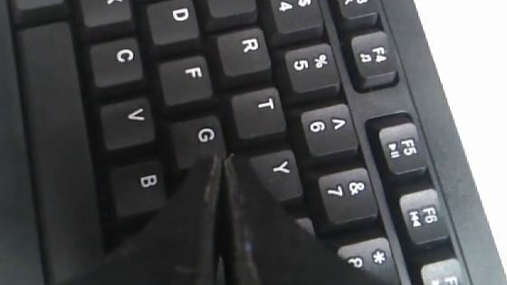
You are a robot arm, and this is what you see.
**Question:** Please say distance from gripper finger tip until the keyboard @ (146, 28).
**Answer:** 5.8 cm.

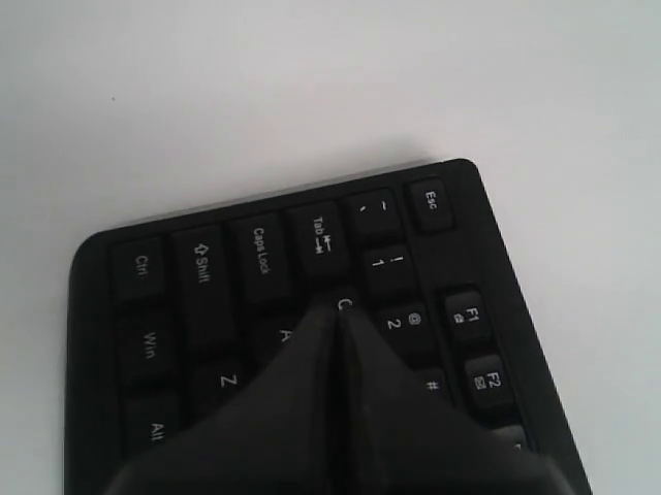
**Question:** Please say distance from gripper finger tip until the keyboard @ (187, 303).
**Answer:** 5.7 cm.

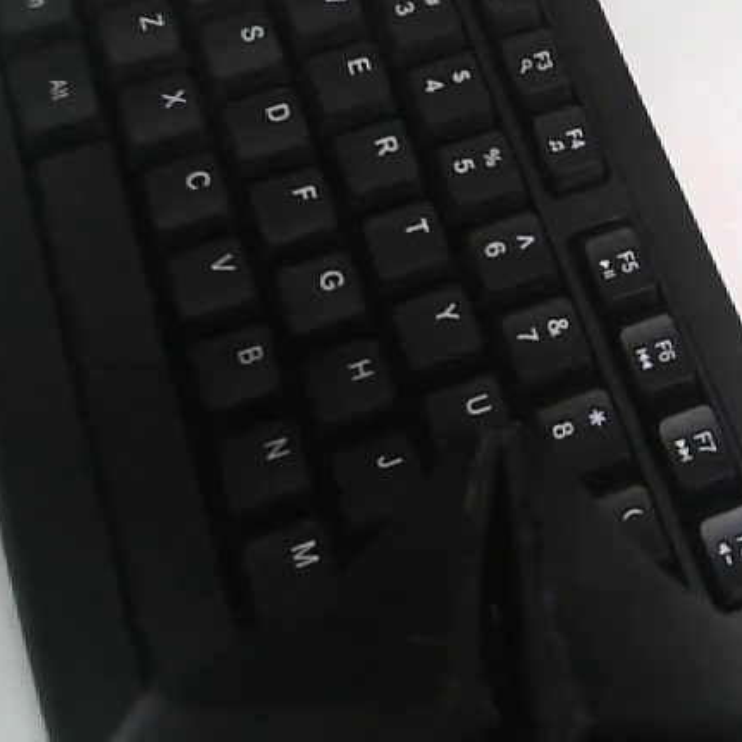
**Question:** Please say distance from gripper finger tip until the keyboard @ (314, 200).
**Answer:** 7.9 cm.

